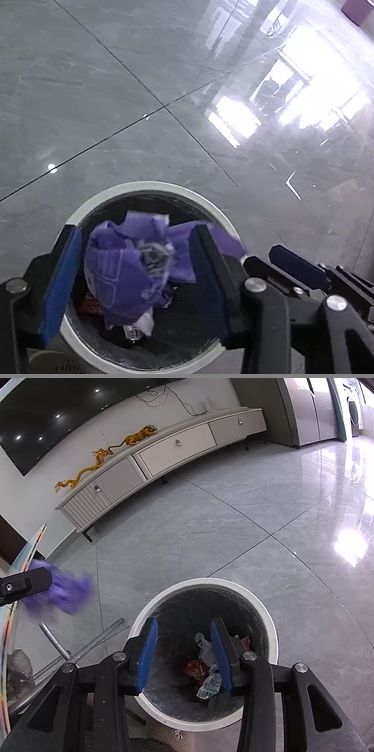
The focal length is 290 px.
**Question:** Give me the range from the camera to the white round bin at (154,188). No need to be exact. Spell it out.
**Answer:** fourteen inches

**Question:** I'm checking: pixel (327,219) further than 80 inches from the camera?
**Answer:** no

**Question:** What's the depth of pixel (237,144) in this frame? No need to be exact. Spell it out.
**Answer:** thirty-three inches

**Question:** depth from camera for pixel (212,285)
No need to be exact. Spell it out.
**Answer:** four inches

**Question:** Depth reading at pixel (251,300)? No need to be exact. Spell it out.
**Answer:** three inches

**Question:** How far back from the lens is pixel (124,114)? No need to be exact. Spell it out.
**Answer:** twenty-eight inches

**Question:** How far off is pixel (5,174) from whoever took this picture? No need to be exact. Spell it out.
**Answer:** twenty-one inches

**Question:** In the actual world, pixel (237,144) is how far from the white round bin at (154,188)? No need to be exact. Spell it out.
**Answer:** twenty-one inches

